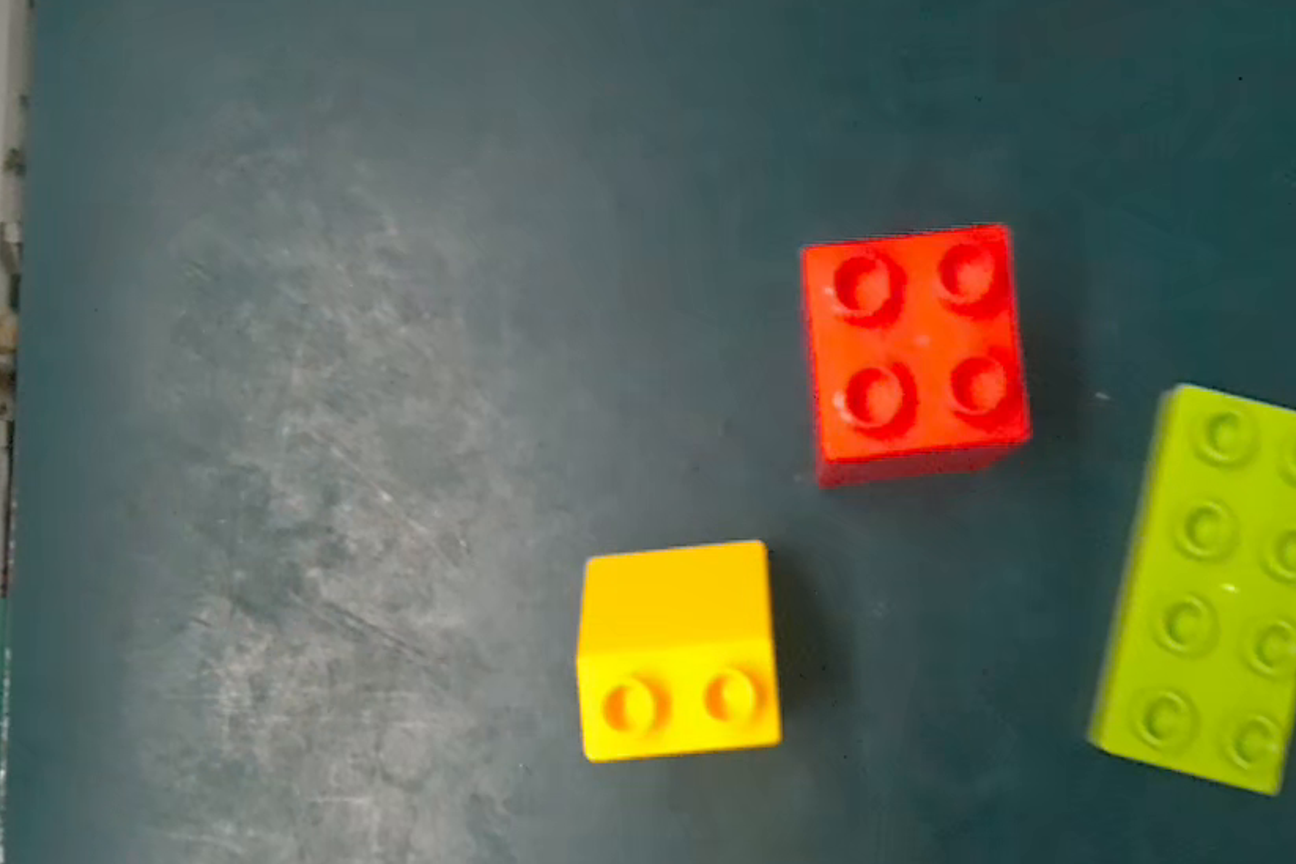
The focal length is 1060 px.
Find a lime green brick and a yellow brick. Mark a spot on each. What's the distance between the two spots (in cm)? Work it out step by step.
Lime green brick: pixel (1247, 465), depth: about 19.2 cm
Yellow brick: pixel (681, 674), depth: about 17.2 cm
Gap in the image plane: about 10.7 cm
Depth gap = 19.2 - 17.2 = 2.0 cm
Distance = sqrt(gap in the image plane^2 + depth gap^2) = sqrt(10.7^2 + 2.0^2) = 10.9 cm
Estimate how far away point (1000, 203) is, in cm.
20.5
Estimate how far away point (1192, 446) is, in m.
0.191
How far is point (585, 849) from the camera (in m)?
0.201
